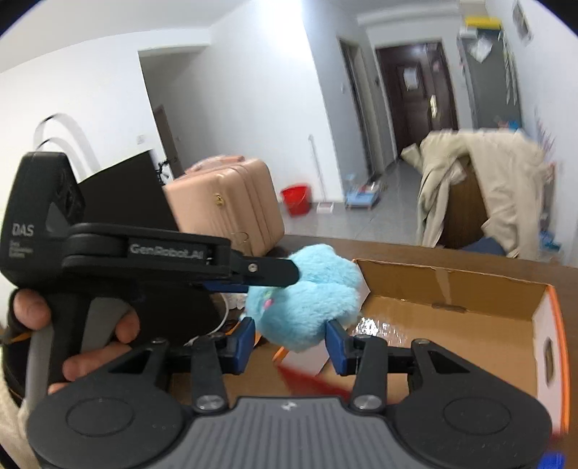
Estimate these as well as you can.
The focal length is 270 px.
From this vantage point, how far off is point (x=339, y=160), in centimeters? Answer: 264.0 centimeters.
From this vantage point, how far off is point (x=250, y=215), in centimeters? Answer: 56.7 centimeters.
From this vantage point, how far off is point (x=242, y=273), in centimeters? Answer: 13.0 centimeters.
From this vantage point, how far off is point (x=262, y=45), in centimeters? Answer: 220.1 centimeters.
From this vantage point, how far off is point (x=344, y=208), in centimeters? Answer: 284.8 centimeters.
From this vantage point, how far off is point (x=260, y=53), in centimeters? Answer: 226.8 centimeters.
